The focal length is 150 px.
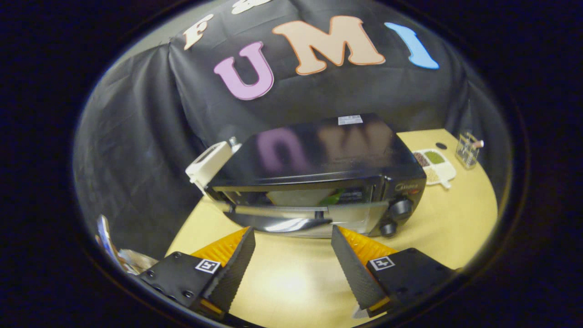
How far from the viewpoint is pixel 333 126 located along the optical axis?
26.0 cm

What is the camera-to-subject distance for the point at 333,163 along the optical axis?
0.172 meters

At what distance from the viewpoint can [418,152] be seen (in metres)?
0.363

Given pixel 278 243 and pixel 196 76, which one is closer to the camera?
pixel 278 243

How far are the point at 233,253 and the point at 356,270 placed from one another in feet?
0.275

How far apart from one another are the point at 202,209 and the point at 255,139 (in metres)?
0.406

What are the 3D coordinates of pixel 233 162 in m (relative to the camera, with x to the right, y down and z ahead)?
(-0.118, -0.017, 0.270)

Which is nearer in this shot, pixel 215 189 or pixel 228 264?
pixel 228 264

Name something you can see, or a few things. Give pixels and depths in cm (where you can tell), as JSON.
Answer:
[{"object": "clear plastic holder", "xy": [468, 150]}, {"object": "handle", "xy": [282, 223]}, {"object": "black toaster oven", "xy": [318, 159], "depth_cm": 18.9}, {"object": "yellow table", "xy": [455, 227]}, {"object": "white divided dish", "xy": [435, 166]}]

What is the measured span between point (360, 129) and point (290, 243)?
0.973 feet

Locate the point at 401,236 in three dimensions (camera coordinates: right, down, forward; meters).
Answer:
(0.219, 0.157, 0.219)

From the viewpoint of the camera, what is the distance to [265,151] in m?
0.262

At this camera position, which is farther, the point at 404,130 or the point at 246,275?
the point at 404,130

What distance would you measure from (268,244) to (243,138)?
0.662 m

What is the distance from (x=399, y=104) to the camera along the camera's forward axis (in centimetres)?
43.1

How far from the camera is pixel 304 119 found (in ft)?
2.006

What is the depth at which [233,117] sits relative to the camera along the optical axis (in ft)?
2.279

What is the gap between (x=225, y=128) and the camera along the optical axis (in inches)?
29.58
